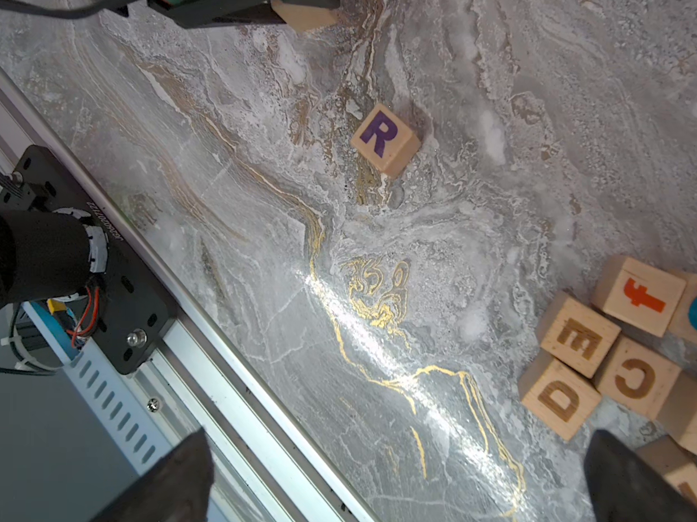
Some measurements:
Relative to the camera, the spot at pixel (427, 87) sits at a depth of 242 millimetres.
From the camera, the spot at pixel (575, 521) is more distant than the spot at pixel (599, 469) by 137 millimetres.
The spot at pixel (432, 481) sits 252 millimetres from the camera.
The estimated depth of the spot at pixel (199, 78) from the camera is 305 millimetres.
Comparing the spot at pixel (41, 176) and the spot at pixel (291, 62), the more distant object is the spot at pixel (41, 176).
